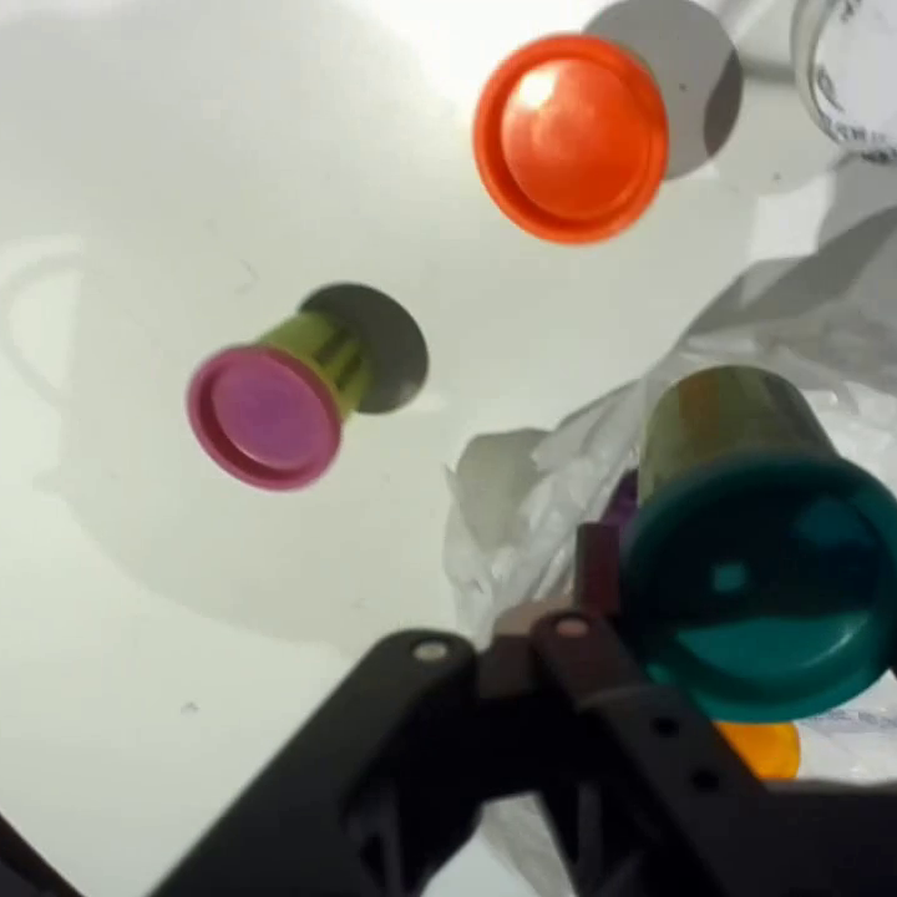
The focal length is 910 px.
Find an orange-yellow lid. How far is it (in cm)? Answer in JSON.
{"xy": [571, 120], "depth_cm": 23.3}
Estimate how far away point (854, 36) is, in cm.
18.5
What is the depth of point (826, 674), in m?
0.148
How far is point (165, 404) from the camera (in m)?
0.368
